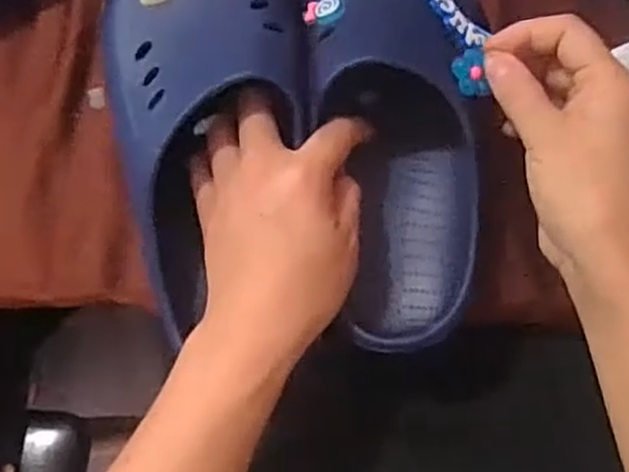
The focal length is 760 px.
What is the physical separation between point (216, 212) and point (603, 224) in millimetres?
192

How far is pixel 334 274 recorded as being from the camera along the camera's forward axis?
369mm

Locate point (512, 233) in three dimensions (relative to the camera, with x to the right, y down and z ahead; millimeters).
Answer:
(115, -2, 432)

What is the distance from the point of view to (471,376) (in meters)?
0.45

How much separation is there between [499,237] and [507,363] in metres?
0.07

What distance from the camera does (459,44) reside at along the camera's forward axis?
15.62 inches

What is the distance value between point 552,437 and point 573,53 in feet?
0.70

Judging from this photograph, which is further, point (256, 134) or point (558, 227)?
point (256, 134)

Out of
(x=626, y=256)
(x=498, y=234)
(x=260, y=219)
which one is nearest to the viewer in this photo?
(x=626, y=256)

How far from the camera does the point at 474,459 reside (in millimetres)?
445

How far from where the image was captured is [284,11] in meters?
0.41

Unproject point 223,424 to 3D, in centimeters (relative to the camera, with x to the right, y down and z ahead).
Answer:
(-4.1, 8.5, 35.3)

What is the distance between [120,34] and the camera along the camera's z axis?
435 mm

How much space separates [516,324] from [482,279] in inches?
1.28

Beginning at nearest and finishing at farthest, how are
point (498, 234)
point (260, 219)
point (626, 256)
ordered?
point (626, 256) → point (260, 219) → point (498, 234)

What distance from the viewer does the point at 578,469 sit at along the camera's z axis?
1.355ft

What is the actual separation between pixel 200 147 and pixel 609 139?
211 mm

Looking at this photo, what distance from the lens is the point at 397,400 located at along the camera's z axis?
0.46 m

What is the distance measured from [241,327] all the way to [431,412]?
15.5 cm

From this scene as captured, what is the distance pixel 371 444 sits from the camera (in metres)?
0.46

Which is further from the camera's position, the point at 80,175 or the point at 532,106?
the point at 80,175

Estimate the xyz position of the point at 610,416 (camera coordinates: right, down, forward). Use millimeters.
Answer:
(151, 92, 379)
